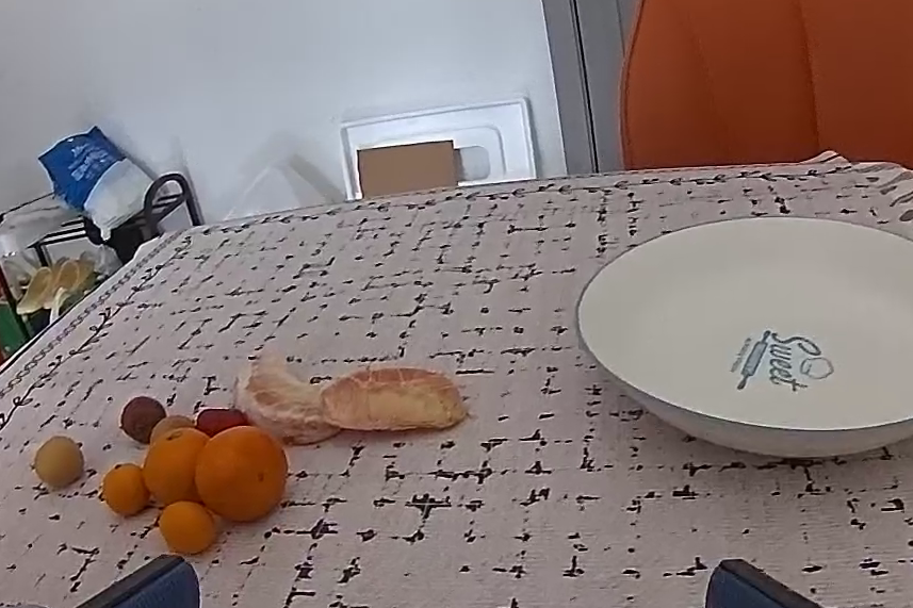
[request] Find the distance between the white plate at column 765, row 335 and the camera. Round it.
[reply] 39 cm
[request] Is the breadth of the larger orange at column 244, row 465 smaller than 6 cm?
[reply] yes
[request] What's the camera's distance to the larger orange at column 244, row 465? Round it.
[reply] 34 cm
